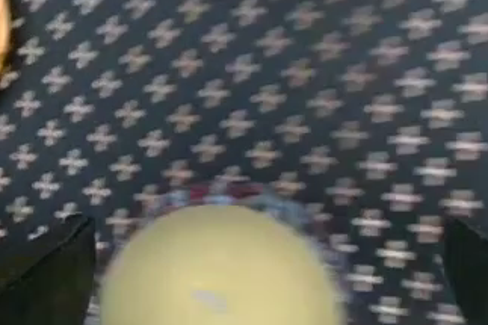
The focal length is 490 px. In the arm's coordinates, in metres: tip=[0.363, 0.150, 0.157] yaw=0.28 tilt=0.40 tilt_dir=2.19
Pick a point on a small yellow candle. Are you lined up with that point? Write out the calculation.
Small yellow candle: pixel (215, 310)
Going straight down, the gripper lands at: (275, 241)
Error right in the image: about -0.014 m
Error up in the image: about -0.016 m
Image right, in the arm's axes = (cos(yaw), sin(yaw)) = (cos(0.28), sin(0.28)) = (0.961, 0.276)
Image up, in the arm's axes = (-sin(yaw), cos(yaw)) = (-0.276, 0.961)
Move = error right * image right + error up * image up = -0.014 * (0.961, 0.276) + (-0.016) * (-0.276, 0.961) = (-0.009, -0.019) m
Goal = tip + move = (0.363, 0.150) + (-0.009, -0.019) = (0.354, 0.131) m
Distance to move = sqrt((-0.009)^2 + (-0.019)^2) = 0.021 m
Lined up (within 0.02 m)? 0.021 >= 0.02, so no
